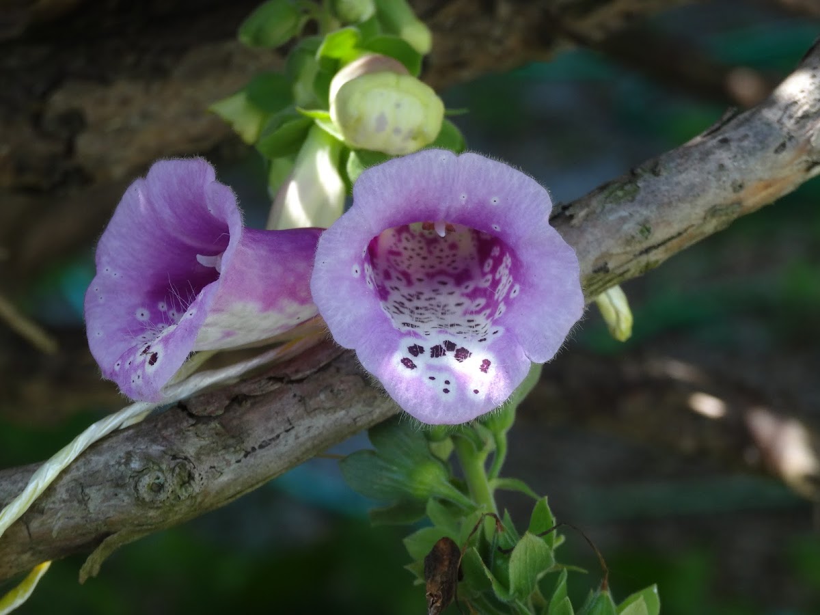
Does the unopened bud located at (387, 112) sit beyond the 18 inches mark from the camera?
no
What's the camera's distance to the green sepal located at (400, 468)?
around 8.2 inches
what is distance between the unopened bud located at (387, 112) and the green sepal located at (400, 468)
around 1.9 inches
